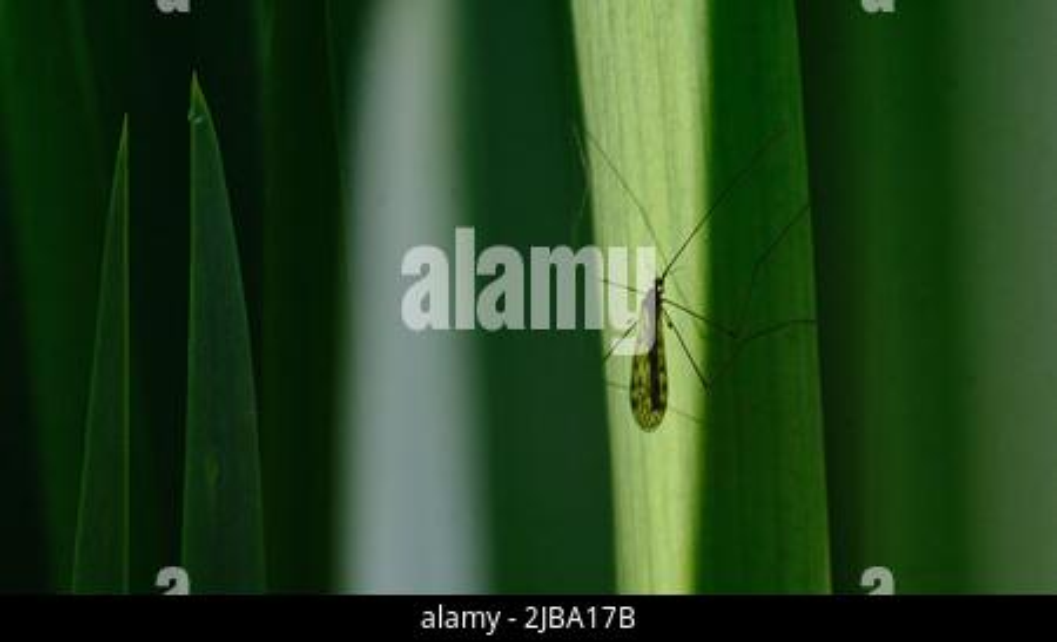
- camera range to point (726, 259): 15.1 centimetres
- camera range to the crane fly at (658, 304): 15.2 centimetres
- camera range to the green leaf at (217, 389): 15.1 centimetres
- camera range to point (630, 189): 15.2 centimetres
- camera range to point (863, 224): 15.5 centimetres
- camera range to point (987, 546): 15.6 centimetres
